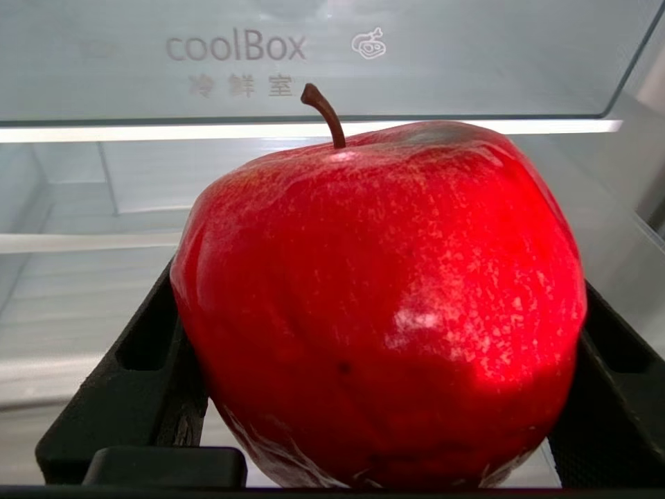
Input: What distance is there between the apple seen at x=379, y=305 and point x=343, y=347 (centimeters)?
Output: about 0.8 cm
Input: What distance separates point x=136, y=378 from the camera (centimeters)?
Output: about 7.2 cm
Input: Report the depth value at the apple seen at x=379, y=305. Report lengths in centimeters.
Output: about 6.3 cm
Input: depth of point x=251, y=263
Report lengths in centimeters.
Output: about 6.8 cm
Input: Checking: how far is point x=343, y=347 from my camera right now (centimeters)?
Output: about 6.3 cm
Input: Between point x=415, y=422 and point x=300, y=459, what's the distance (centimeters)?
Output: about 2.1 cm
Input: Work out how far point x=415, y=422 is from the camera's viewpoint. Report lengths in centimeters.
Output: about 6.3 cm
Input: If you measured straight from point x=251, y=263 to point x=2, y=448 with a ruler, what would you get (centimeters)?
Output: about 35.7 cm
